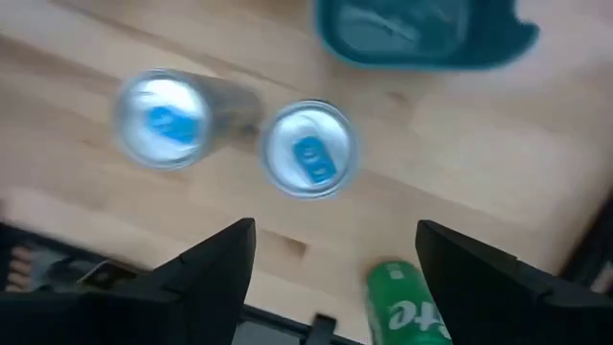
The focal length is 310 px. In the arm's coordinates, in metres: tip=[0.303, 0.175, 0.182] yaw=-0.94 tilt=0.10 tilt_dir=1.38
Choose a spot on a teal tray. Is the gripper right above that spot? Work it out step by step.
Teal tray: pixel (426, 34)
Going straight down, the gripper lands at: (334, 183)
Error right in the picture ≈ 0.078 m
Error up in the picture ≈ 0.089 m
Picture right, in the arm's axes = (cos(yaw), sin(yaw)) = (cos(-0.94), sin(-0.94)) = (0.590, -0.808)
Picture up, in the arm's axes = (-sin(yaw), cos(yaw)) = (0.808, 0.590)
Move = error right × picture right + error up × picture up = 0.078 × (0.590, -0.808) + 0.089 × (0.808, 0.590) = (0.118, -0.011) m
New position = tip + move = (0.303, 0.175) + (0.118, -0.011) = (0.421, 0.164) m
Distance to move = √(0.118² + (-0.011)²) = 0.119 m
Lined up (within 0.02 m)? 0.119 ≥ 0.02, so no
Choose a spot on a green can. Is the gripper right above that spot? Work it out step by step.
Green can: pixel (405, 320)
Going straight down, the gripper lands at: (334, 183)
Error right in the picture ≈ 0.054 m
Error up in the picture ≈ -0.114 m
Picture right, in the arm's axes = (cos(yaw), sin(yaw)) = (cos(-0.94), sin(-0.94)) = (0.590, -0.808)
Picture up, in the arm's axes = (-sin(yaw), cos(yaw)) = (0.808, 0.590)
Move = error right × picture right + error up × picture up = 0.054 × (0.590, -0.808) + (-0.114) × (0.808, 0.590) = (-0.060, -0.111) m
New position = tip + move = (0.303, 0.175) + (-0.060, -0.111) = (0.243, 0.064) m
Distance to move = √((-0.060)² + (-0.111)²) = 0.126 m
Lined up (within 0.02 m)? 0.126 ≥ 0.02, so no
